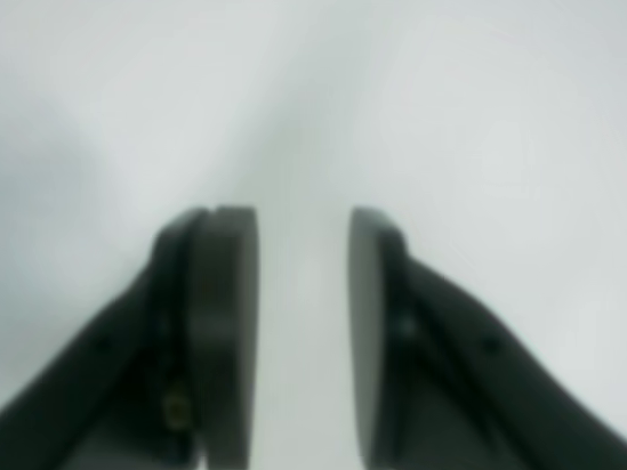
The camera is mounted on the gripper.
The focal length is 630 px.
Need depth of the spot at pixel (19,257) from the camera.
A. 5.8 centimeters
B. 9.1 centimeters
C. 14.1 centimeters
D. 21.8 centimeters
D.
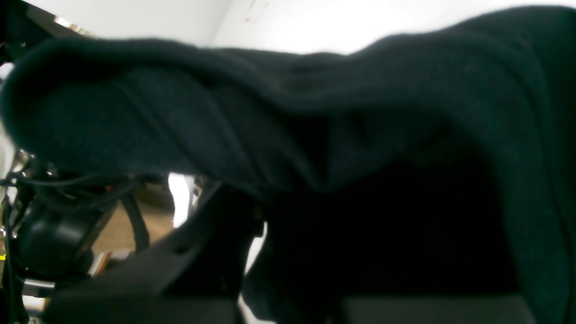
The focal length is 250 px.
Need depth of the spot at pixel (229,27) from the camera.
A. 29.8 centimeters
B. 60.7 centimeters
B.
